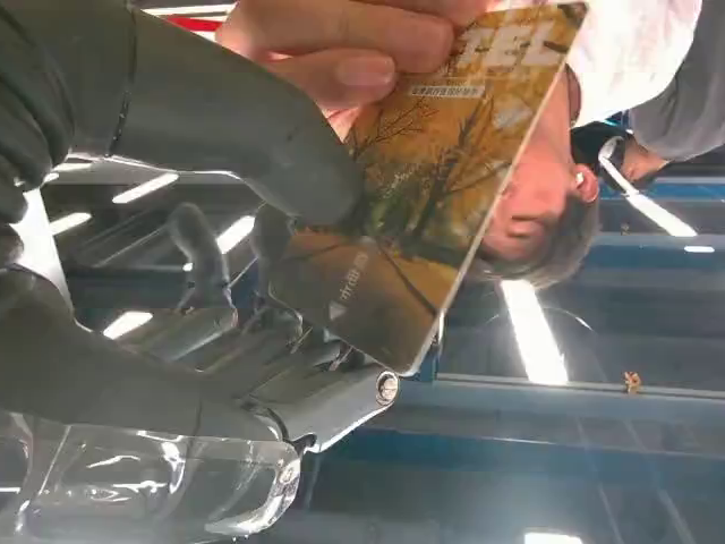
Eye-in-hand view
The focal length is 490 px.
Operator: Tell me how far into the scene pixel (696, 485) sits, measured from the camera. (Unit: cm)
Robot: 226.9
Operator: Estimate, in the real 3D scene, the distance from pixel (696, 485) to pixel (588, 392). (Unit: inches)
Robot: 24.3
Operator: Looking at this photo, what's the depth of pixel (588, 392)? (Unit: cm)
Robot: 240.3
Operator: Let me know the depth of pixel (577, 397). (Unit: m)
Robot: 2.409
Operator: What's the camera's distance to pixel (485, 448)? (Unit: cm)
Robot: 233.7
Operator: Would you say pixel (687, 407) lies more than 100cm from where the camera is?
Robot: yes
